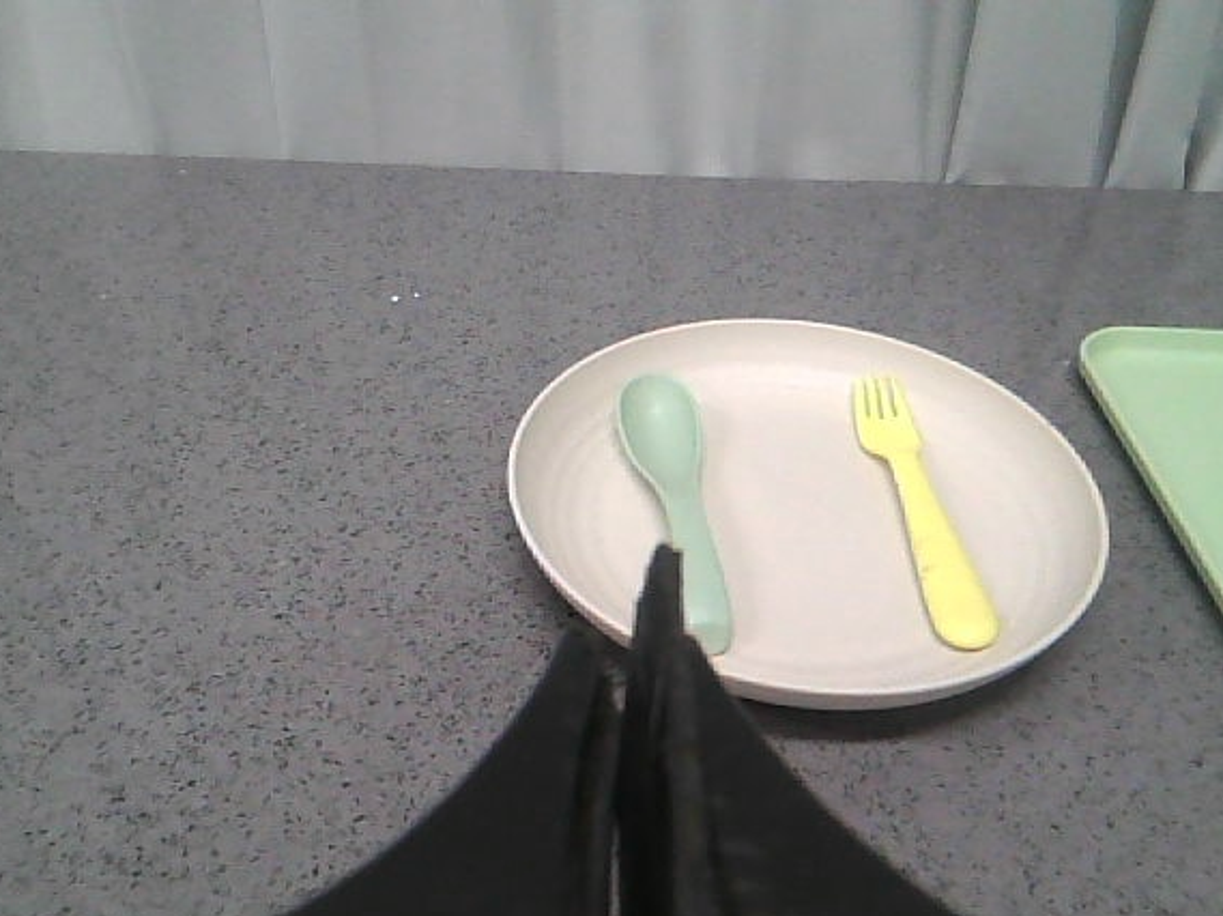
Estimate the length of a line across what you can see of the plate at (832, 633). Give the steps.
True span ≈ 21.5 cm
Edges: (508, 475), (1105, 554)
Span in the image = √((1105 - 508)² + (554 - 475)²) = 602 px
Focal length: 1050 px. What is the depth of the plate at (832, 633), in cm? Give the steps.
Depth = focal length · true span / span in the image = 1050 · 21.5 / 602 = 37.5 cm
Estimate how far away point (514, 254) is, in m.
0.604
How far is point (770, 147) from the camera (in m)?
0.696
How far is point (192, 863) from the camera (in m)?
0.299
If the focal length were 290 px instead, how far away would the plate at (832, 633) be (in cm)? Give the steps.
Depth = focal length · true span / span in the image = 290 · 21.5 / 602 = 10.4 cm
